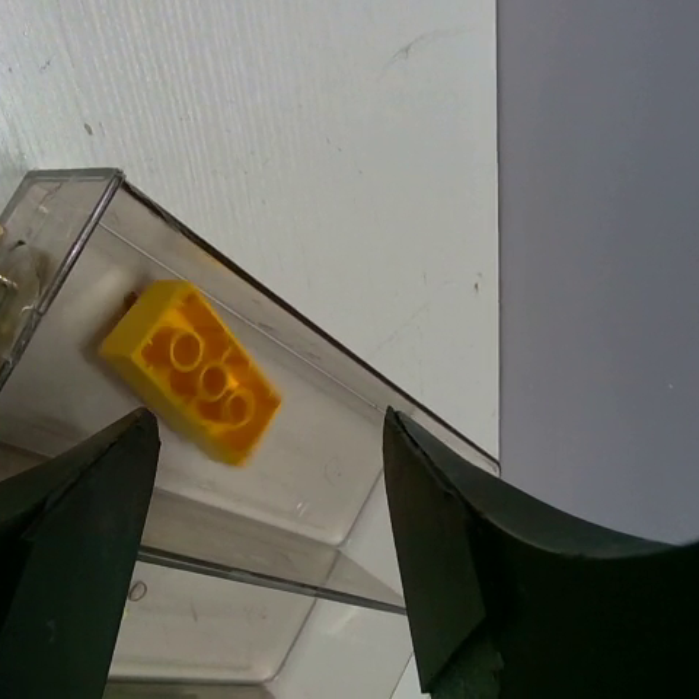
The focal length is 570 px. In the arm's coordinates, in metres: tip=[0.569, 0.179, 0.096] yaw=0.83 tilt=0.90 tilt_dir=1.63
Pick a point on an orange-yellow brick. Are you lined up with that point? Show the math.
Orange-yellow brick: pixel (191, 374)
Spot straight below the gripper: (183, 380)
Error right in the picture: about 0.003 m
Error up in the picture: about 0.001 m
Picture right, in the arm's axes = (cos(yaw), sin(yaw)) = (cos(0.83), sin(0.83)) = (0.675, 0.738)
Picture up, in the arm's axes = (-sin(yaw), cos(yaw)) = (-0.738, 0.675)
Move = error right * picture right + error up * picture up = 0.003 * (0.675, 0.738) + 0.001 * (-0.738, 0.675) = (0.001, 0.003) m
New position = tip + move = (0.569, 0.179) + (0.001, 0.003) = (0.570, 0.182) m
Length of the move = sqrt(0.001^2 + 0.003^2) = 0.003 m
Lined up (within 0.02 m)? 0.003 < 0.02, so yes
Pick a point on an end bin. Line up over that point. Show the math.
End bin: pixel (60, 241)
Spot straight below the gripper: (183, 380)
Error right in the picture: about -0.043 m
Error up in the picture: about 0.047 m
Picture right, in the arm's axes = (cos(yaw), sin(yaw)) = (cos(0.83), sin(0.83)) = (0.675, 0.738)
Picture up, in the arm's axes = (-sin(yaw), cos(yaw)) = (-0.738, 0.675)
Move = error right * picture right + error up * picture up = -0.043 * (0.675, 0.738) + 0.047 * (-0.738, 0.675) = (-0.064, 0.000) m
New position = tip + move = (0.569, 0.179) + (-0.064, 0.000) = (0.505, 0.179) m
Length of the move = sqrt((-0.064)^2 + 0.000^2) = 0.064 m
Lined up already (within 0.02 m)? 0.064 >= 0.02, so no
